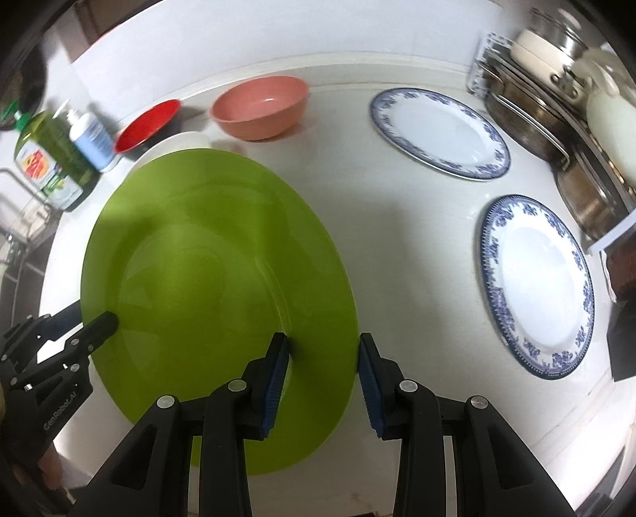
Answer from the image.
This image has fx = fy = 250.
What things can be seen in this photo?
There are plates, bowls, bottles, metal pots on a rack, part of a sink and black gripper fingers.

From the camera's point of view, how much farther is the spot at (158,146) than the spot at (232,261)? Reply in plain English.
Just about 0.083 metres.

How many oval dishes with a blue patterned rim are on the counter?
Two

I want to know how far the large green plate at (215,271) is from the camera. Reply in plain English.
Approximately 0.131 metres.

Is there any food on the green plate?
No, the green plate is empty.

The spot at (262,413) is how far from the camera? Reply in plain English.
Maybe 0.067 metres.

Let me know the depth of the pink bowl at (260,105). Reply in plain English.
It's roughly 0.270 metres from the lens.

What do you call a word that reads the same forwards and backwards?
A palindrome

